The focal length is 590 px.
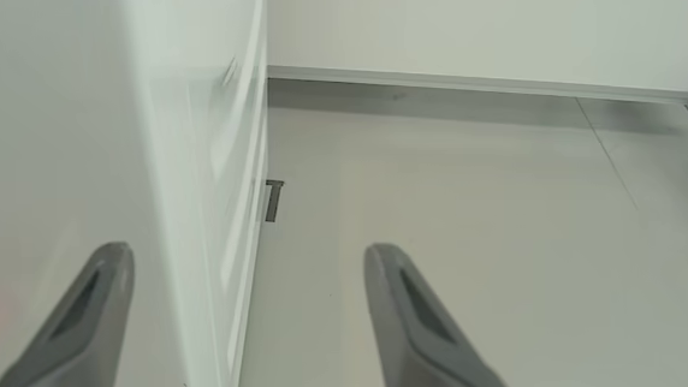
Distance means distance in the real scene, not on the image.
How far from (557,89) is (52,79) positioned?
0.787m

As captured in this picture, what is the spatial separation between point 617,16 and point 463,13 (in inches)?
7.04

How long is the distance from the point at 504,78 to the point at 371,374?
47.7cm

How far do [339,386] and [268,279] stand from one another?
0.472 ft

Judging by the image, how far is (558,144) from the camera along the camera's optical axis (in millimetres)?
886

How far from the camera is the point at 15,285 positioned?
0.773 ft

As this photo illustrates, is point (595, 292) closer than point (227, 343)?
No

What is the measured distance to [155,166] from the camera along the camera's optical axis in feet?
0.661

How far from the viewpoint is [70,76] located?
175mm

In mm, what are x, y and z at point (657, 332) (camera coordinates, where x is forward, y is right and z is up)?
(633, 296, -134)

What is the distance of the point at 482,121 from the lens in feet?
3.011

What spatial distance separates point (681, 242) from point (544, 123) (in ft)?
0.852

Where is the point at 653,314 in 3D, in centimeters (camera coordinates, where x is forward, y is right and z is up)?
(65.1, 30.1, -12.0)

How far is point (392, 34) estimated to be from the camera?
2.652 feet

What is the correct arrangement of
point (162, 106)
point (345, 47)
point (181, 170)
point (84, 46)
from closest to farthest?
1. point (84, 46)
2. point (162, 106)
3. point (181, 170)
4. point (345, 47)

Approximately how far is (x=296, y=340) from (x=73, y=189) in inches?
15.56

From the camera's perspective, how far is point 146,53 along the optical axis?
178 millimetres

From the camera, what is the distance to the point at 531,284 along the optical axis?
0.668m

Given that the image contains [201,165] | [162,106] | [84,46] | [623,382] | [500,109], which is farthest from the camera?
[500,109]

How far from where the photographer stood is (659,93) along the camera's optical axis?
0.863 metres

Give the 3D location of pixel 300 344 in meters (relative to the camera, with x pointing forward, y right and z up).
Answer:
(0.565, -0.042, -0.143)

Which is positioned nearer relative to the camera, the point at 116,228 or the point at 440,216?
the point at 116,228

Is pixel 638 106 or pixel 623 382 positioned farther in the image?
pixel 638 106
